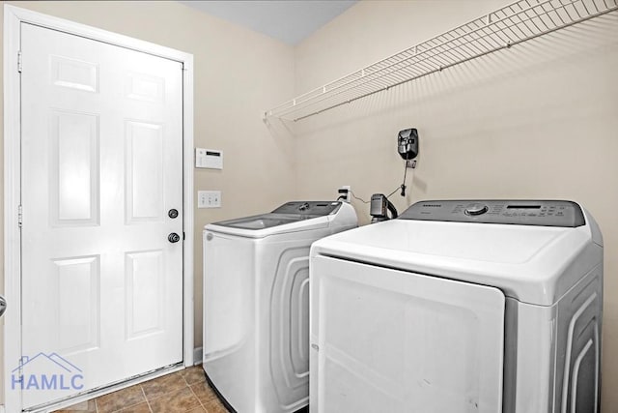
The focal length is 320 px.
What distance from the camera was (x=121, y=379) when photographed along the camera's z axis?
196 cm

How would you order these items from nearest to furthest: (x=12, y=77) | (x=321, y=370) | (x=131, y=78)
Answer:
(x=321, y=370), (x=12, y=77), (x=131, y=78)

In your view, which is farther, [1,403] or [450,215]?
[1,403]

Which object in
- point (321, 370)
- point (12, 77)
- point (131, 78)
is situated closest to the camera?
point (321, 370)

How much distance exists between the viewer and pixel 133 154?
2.00 m

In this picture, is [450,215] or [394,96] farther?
[394,96]

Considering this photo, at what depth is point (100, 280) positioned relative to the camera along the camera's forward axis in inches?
74.7

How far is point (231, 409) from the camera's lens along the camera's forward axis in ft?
5.60

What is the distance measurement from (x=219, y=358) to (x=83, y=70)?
182 centimetres

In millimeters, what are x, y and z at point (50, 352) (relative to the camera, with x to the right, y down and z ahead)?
(-1426, 805, 1765)

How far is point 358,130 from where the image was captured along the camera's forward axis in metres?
2.16

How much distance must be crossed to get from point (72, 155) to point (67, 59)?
0.53 m

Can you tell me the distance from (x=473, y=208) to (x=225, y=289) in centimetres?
129

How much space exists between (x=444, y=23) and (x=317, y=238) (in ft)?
4.28

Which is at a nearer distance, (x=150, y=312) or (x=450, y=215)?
(x=450, y=215)

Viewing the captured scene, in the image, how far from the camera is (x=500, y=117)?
1474mm

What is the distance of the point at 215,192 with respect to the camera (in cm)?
232

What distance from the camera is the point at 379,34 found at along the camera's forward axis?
202 cm

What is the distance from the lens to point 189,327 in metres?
2.21

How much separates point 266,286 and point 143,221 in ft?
3.36

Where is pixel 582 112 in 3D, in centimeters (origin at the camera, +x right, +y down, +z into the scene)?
(107, -36, 124)

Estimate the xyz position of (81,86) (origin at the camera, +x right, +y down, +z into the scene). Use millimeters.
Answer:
(-1301, -685, 1828)

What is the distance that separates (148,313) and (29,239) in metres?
0.78
